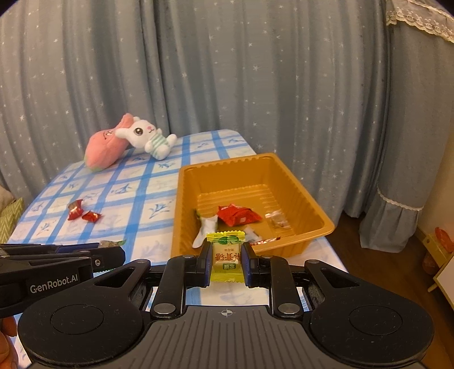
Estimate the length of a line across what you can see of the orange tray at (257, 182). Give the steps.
Real size ≈ 22.4 cm
Edges: (175, 204), (318, 205)
Size in the image = √((318 - 175)² + (205 - 204)²) = 143 px
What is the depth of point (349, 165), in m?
1.04
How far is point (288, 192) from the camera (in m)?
0.38
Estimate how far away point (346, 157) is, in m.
1.02
